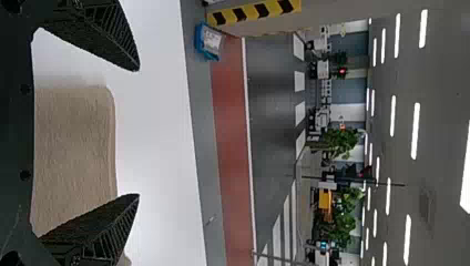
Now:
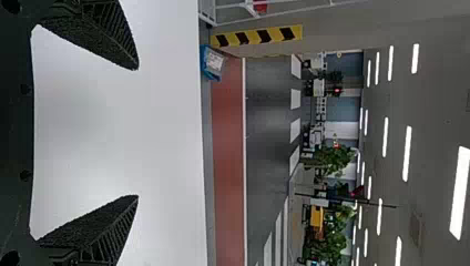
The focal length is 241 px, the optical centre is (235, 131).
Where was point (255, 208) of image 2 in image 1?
[262, 191]
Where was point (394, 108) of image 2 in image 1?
[401, 85]
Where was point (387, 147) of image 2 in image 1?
[395, 126]
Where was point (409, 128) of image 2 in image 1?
[418, 105]
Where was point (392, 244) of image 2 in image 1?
[402, 223]
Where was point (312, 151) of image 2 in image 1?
[318, 134]
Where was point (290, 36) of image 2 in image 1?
[289, 7]
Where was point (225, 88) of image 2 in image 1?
[225, 70]
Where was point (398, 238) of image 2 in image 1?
[407, 217]
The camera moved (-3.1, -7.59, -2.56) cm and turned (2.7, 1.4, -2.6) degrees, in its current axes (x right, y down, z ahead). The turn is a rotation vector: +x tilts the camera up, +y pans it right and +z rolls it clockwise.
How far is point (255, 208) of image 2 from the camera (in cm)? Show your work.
In image 1: (262, 191)
Lens distortion: small
Without the rotation = (262, 191) rotated by (-2.7, -1.4, 2.6) degrees = (253, 204)
Parallax in y = 204 − 208 = -4 px, too small to triangulate
Depth by eye ≈ 394.3 cm
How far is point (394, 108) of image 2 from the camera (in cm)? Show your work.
In image 1: (401, 85)
Lens distortion: small
Without the rotation = (401, 85) rotated by (-2.7, -1.4, 2.6) degrees = (393, 105)
Parallax in y = 105 − 108 = -3 px, too small to triangulate
Depth by eye ≈ 684.1 cm
